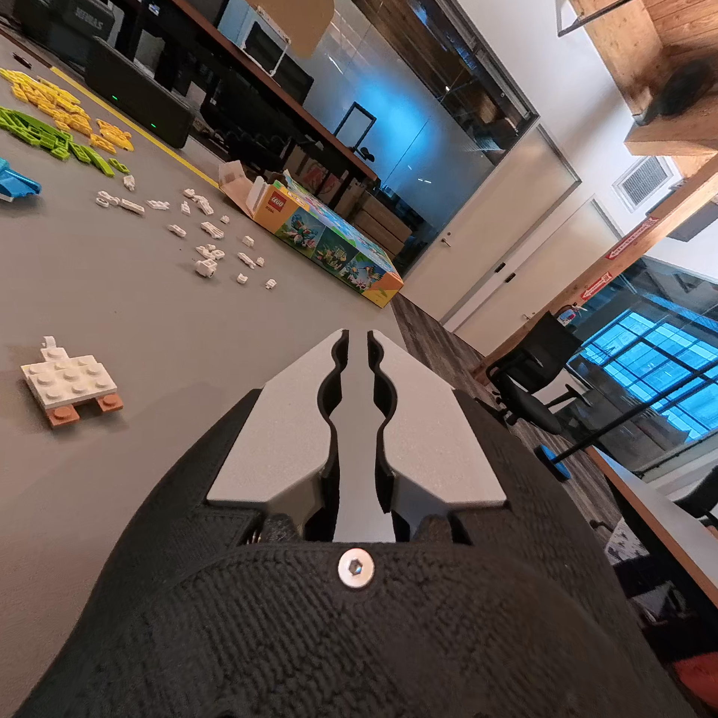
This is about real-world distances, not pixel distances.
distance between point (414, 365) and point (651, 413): 22.4 ft
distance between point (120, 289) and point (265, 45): 7.0 ft
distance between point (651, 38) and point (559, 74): 2.6 ft
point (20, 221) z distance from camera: 0.6 ft
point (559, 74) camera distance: 10.0 ft
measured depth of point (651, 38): 9.4 ft
